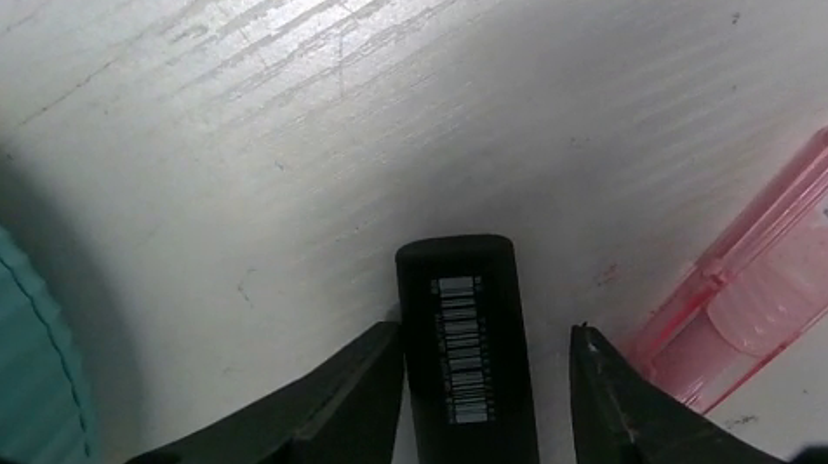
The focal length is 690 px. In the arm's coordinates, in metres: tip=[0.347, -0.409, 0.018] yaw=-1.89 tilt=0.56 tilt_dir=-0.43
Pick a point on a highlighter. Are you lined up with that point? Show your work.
Highlighter: at (467, 412)
Spot straight below the gripper: (484, 338)
Gap right in the picture: about -0.004 m
Gap up in the picture: about -0.012 m
Picture right, in the arm's axes = (cos(yaw), sin(yaw)) = (cos(-1.89), sin(-1.89)) = (-0.314, -0.949)
Picture up, in the arm's axes = (-sin(yaw), cos(yaw)) = (0.949, -0.314)
Move = gap right * picture right + gap up * picture up = -0.004 * (-0.314, -0.949) + (-0.012) * (0.949, -0.314) = (-0.010, 0.008) m
New position = tip + move = (0.347, -0.409) + (-0.010, 0.008) = (0.337, -0.401) m
Distance to move = sqrt((-0.010)^2 + 0.008^2) = 0.013 m
Lined up (within 0.02 m)? 0.013 < 0.02, so yes
